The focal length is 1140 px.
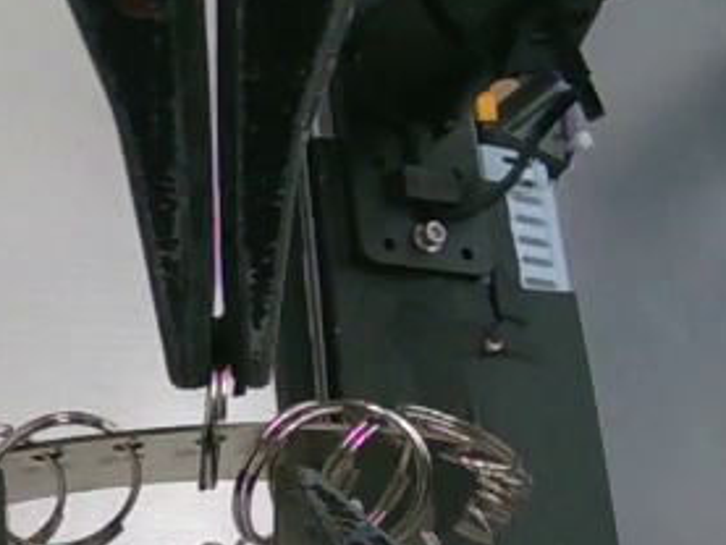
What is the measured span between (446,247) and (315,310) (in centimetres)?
7.2

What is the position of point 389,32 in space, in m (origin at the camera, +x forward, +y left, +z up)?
(0.513, -0.009, 0.103)

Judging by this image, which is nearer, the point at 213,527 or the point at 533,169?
the point at 213,527

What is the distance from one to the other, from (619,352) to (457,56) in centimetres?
16.5

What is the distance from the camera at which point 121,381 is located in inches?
16.72

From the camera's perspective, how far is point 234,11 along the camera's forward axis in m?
0.11

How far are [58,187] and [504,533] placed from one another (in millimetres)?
232

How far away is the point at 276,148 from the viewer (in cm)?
12.3

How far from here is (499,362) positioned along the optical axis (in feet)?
1.71

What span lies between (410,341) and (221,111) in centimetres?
38.7

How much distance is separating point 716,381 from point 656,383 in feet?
0.13

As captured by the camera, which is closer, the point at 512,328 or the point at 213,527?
the point at 213,527

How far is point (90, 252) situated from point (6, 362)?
0.06 metres

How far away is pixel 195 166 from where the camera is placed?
0.402ft

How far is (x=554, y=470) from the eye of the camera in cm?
51.3

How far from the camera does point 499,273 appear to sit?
0.54 m

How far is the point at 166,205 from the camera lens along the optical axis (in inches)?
4.88

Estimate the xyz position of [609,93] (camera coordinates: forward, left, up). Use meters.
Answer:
(0.632, -0.123, 0.092)

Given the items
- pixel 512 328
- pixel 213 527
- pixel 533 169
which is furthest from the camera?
pixel 533 169

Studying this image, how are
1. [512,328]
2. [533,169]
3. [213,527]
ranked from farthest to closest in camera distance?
1. [533,169]
2. [512,328]
3. [213,527]

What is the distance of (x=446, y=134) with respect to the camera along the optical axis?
21.68 inches

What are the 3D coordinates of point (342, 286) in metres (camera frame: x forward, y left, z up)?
(0.498, 0.011, -0.007)
